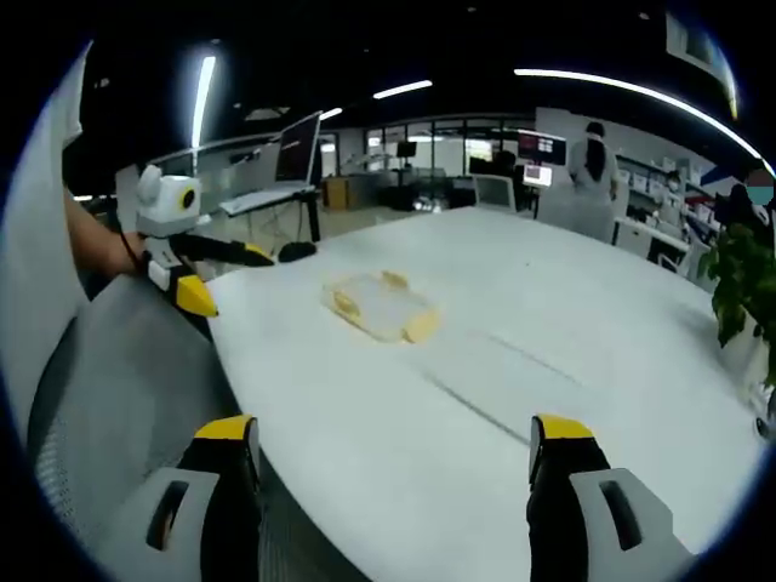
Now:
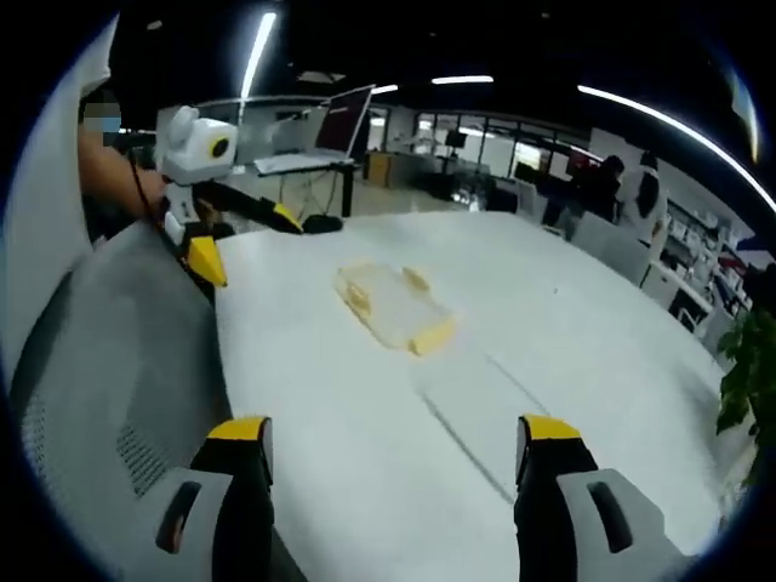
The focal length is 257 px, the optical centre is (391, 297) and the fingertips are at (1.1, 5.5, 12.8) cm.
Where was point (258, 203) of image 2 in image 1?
[230, 246]
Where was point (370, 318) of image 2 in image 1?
[360, 319]
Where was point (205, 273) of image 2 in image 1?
[196, 308]
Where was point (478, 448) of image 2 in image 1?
[488, 406]
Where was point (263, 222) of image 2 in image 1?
[238, 262]
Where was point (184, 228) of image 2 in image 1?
[169, 272]
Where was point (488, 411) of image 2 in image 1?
[490, 376]
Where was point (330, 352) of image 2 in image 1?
[329, 355]
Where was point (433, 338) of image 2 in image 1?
[423, 326]
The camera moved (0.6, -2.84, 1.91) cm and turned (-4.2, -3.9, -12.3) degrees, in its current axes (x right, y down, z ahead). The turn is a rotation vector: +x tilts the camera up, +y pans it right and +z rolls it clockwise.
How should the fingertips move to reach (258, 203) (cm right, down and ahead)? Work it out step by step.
Same point in image 1: (230, 246)
Lens distortion: too large to triangulate
Depth ≈ 24.9 cm
Right of the camera ≈ -15.1 cm
Down from the camera ≈ -10.7 cm
Offset = (right, down, depth) - fingertips = (-15.1, -10.7, 24.9) - (1.1, 5.5, 12.8) = (-16.2, -16.2, 12.1) cm
Between the fingers? no
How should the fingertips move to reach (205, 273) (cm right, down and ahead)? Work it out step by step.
Same point in image 1: (196, 308)
Lens distortion: too large to triangulate
Depth ≈ 17.9 cm
Right of the camera ≈ -16.1 cm
Down from the camera ≈ -2.1 cm
Offset = (right, down, depth) - fingertips = (-16.1, -2.1, 17.9) - (1.1, 5.5, 12.8) = (-17.2, -7.6, 5.1) cm
Between the fingers? no
